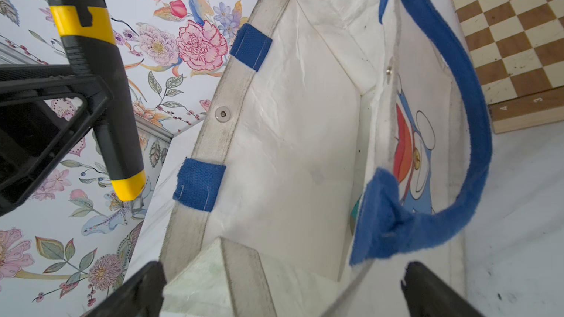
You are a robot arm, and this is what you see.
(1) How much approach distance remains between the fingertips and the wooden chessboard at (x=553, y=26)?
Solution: 21.8 cm
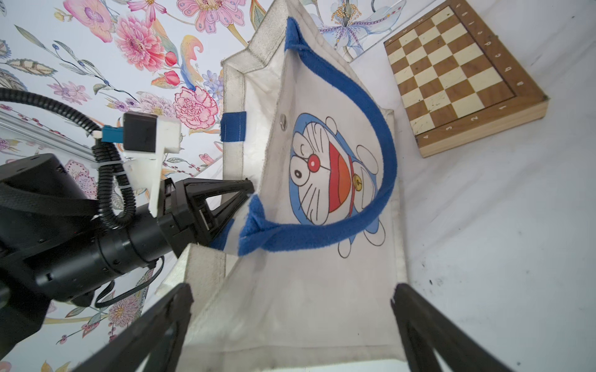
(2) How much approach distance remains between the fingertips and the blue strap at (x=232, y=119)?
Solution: 22.0 cm
